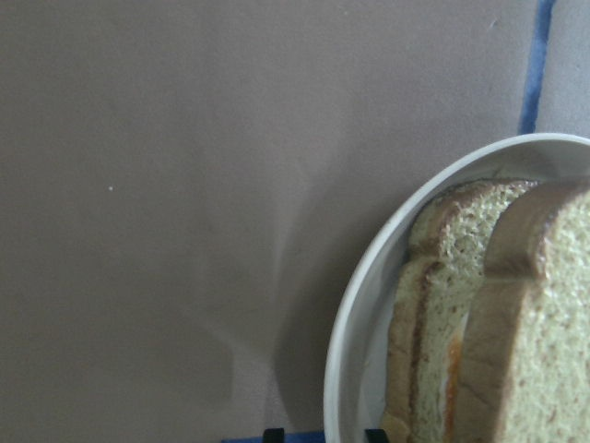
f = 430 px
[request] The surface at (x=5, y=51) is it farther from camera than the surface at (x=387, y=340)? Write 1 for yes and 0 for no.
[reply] 0
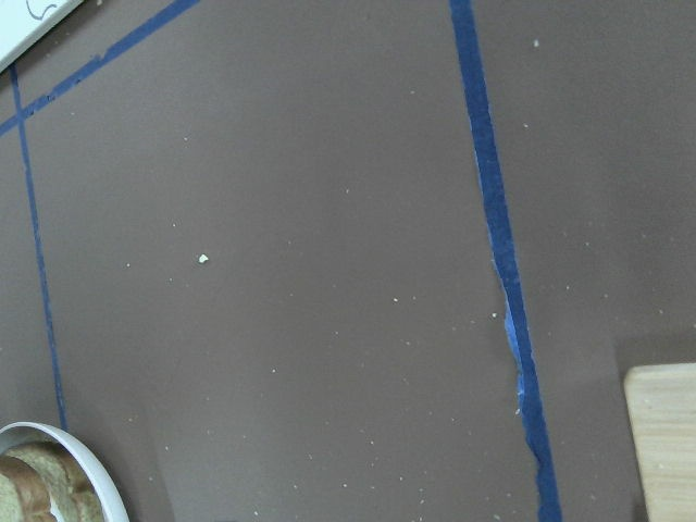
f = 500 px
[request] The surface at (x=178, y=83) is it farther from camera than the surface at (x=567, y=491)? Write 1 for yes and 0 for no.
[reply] 1
